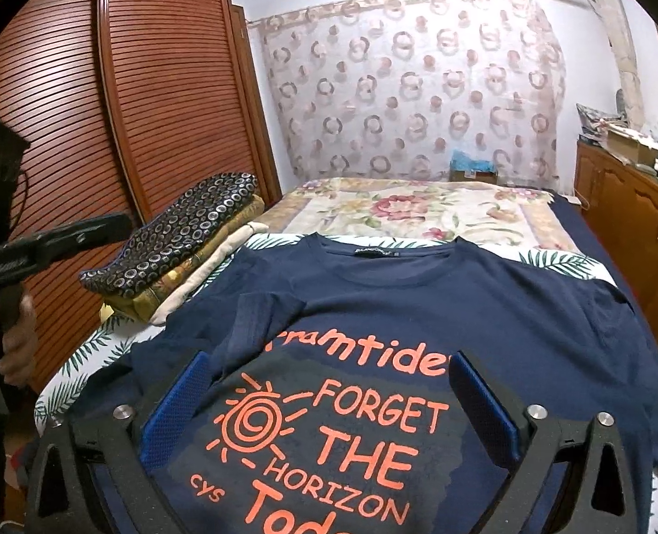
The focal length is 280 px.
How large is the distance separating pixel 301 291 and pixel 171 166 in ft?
2.949

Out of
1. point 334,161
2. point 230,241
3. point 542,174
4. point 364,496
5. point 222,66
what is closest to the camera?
point 364,496

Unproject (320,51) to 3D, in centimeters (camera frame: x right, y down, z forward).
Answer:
(-6.8, -165.8, 173.4)

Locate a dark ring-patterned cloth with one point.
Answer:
(180,233)

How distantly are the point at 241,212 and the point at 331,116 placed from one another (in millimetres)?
1909

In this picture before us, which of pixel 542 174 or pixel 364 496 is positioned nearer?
pixel 364 496

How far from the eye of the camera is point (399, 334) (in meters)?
0.248

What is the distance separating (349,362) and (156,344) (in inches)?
8.20

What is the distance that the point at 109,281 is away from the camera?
299 mm

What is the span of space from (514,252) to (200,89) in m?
1.245

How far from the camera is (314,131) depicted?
6.973ft

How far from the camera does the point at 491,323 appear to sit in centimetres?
23.4

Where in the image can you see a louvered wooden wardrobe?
(102, 118)

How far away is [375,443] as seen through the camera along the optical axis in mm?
167

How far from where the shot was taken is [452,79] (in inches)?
60.96

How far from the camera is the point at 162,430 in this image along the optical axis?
0.219 ft

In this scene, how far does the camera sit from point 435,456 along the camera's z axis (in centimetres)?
14.9

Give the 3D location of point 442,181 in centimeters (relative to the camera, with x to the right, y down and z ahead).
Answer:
(85.9, -65.3, 197.1)

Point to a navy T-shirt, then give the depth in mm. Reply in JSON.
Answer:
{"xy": [424, 297], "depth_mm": 281}

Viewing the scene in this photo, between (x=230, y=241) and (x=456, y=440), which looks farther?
(x=230, y=241)
